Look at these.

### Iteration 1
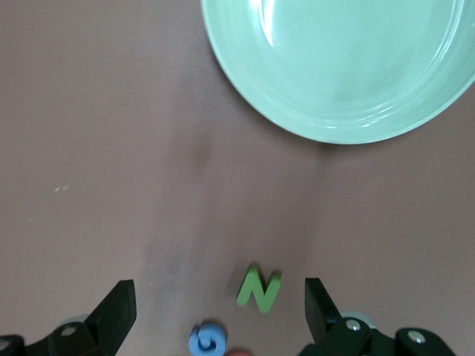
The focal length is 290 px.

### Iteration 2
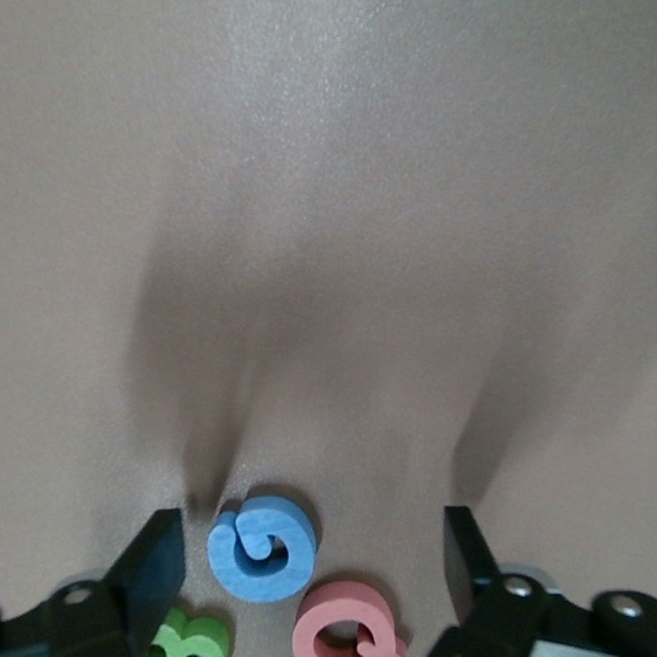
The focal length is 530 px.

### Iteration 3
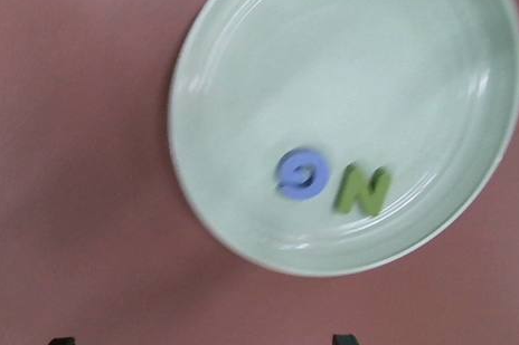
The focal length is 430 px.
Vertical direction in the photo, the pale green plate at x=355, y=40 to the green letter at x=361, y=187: down.
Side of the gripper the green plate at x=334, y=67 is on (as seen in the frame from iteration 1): right
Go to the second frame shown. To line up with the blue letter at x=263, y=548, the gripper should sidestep left.
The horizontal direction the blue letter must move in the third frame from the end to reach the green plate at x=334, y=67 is right.
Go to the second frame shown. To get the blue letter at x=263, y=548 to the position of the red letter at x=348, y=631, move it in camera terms 2.5 cm right, 3.2 cm down and 1.2 cm forward.
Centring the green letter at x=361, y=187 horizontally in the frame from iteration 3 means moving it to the left.
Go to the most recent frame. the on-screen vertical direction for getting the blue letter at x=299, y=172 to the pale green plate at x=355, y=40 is up
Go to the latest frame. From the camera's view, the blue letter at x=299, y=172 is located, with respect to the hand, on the right.
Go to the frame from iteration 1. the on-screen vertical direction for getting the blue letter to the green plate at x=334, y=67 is up
